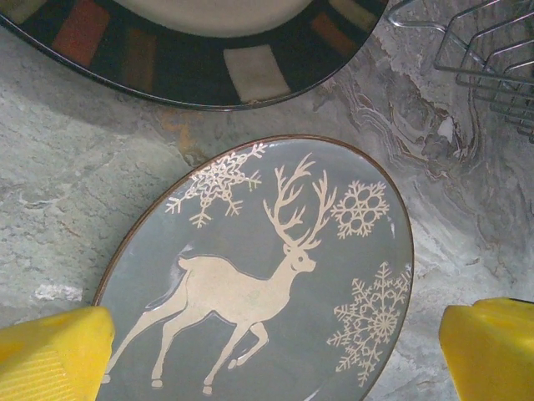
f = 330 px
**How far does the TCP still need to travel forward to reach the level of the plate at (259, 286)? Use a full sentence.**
The forward offset of the plate at (259, 286) from the gripper's fingertips along the gripper's pointing direction is 8.2 cm.

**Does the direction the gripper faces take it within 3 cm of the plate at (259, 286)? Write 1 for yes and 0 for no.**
0

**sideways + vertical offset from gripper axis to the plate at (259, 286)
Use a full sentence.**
The sideways and vertical offset from the gripper's axis to the plate at (259, 286) is 0.9 cm to the left and 5.5 cm down.

